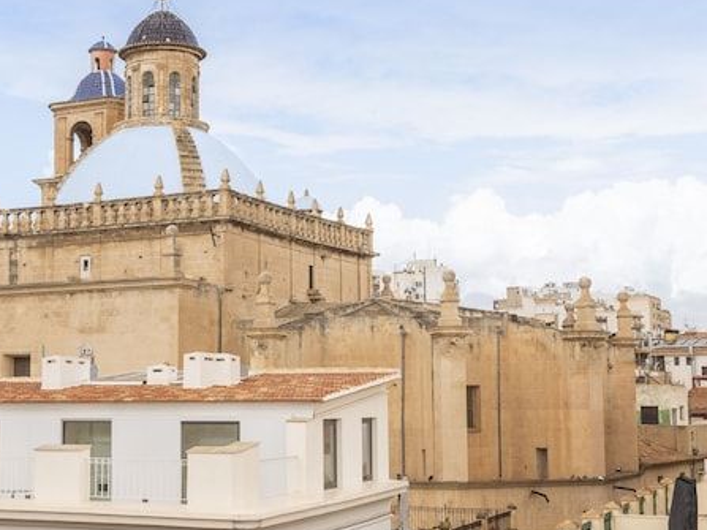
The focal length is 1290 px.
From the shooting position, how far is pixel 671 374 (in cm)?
7266

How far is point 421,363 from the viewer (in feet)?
110

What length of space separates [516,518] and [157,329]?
10.5 meters

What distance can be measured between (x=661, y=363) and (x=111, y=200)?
5137 centimetres

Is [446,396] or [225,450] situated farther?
[446,396]

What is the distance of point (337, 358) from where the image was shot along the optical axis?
33534mm

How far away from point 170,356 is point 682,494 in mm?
19141

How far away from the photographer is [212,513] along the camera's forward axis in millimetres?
16118

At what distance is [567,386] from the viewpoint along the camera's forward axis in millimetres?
35219

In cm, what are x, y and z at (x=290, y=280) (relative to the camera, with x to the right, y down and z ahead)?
(-194, 49, 3947)

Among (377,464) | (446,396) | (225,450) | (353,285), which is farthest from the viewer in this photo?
(353,285)

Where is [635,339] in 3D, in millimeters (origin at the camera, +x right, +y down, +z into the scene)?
(8571, 2288, 41220)

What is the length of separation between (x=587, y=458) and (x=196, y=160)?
14260 mm

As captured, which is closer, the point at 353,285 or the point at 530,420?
the point at 530,420

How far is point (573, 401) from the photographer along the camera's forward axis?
116 ft

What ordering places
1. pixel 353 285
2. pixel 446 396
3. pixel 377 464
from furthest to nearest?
pixel 353 285 > pixel 446 396 > pixel 377 464

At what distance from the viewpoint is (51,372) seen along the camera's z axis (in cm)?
2131

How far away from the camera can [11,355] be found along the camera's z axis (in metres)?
36.7

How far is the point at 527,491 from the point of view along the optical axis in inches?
1355

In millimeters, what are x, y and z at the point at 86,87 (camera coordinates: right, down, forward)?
(-10093, -6721, 48011)

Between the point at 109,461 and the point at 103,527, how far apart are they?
39.9 inches

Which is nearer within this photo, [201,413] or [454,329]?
[201,413]

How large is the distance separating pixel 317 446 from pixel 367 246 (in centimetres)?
2587
